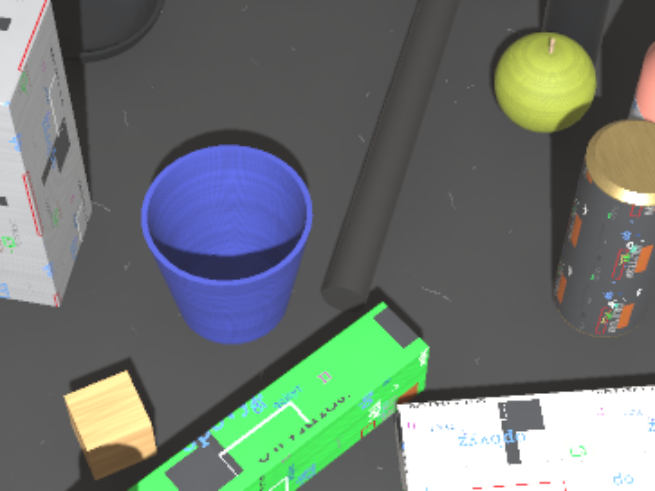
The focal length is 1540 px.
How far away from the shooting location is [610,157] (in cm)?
74.9

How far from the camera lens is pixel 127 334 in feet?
2.778

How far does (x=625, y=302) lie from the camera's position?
81.4cm

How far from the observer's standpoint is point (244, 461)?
75.3cm

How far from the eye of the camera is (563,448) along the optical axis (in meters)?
0.779

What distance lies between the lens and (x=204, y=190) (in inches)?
32.85

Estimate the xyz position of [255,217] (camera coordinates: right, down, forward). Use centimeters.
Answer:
(-4.0, -1.6, 85.1)

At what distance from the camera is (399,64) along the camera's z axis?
0.932 m

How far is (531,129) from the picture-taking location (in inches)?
35.75

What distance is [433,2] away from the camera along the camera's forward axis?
951 mm
